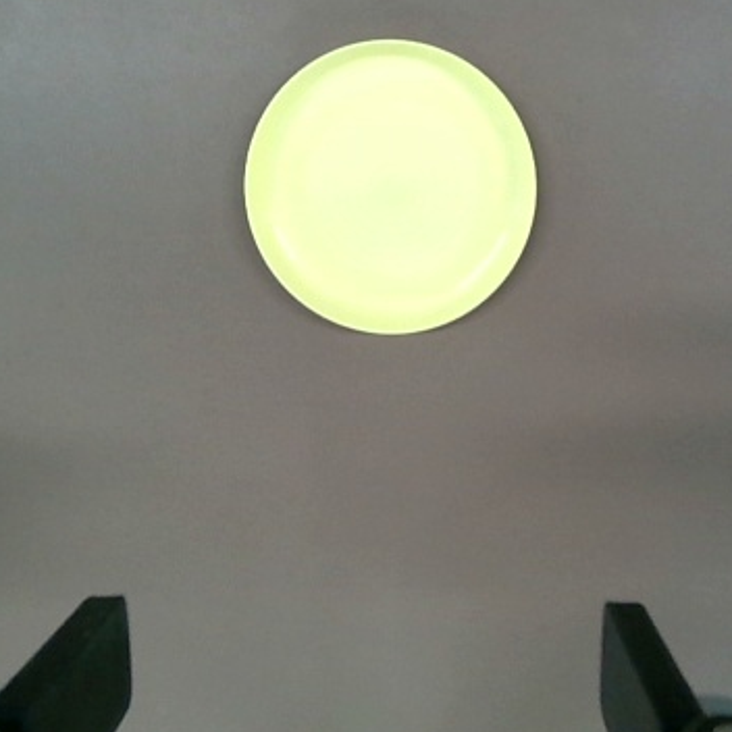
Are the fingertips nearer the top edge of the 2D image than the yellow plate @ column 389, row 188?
no

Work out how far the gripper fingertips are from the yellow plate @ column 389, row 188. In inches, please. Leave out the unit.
15.4

